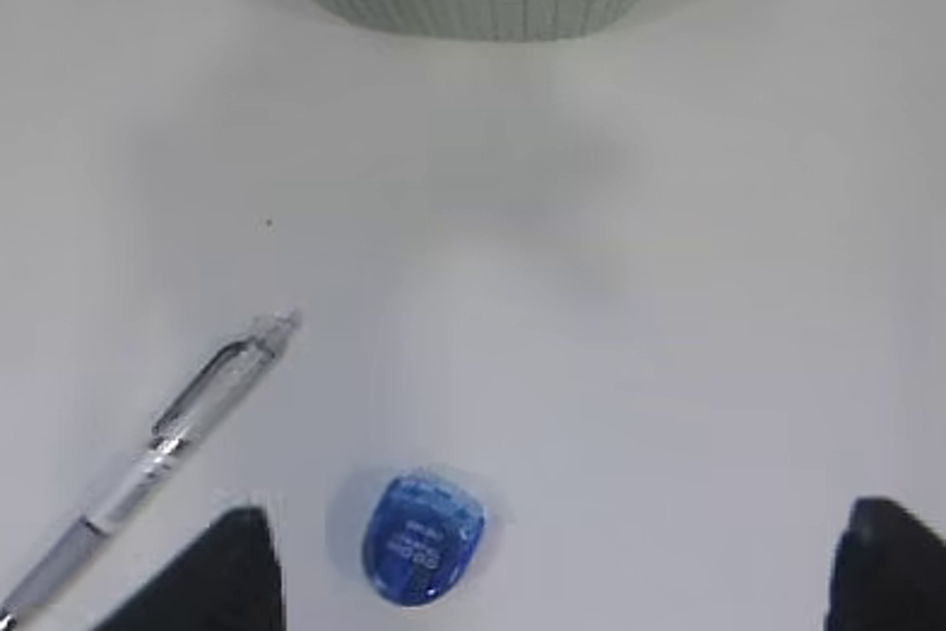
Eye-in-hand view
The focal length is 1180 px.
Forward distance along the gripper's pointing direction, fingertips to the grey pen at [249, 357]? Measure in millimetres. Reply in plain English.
About 275 mm along the axis.
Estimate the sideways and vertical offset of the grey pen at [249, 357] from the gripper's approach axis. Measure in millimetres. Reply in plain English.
It's 101 mm to the left and 122 mm down.
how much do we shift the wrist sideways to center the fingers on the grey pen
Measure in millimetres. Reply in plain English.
It comes to 101 mm to the left.
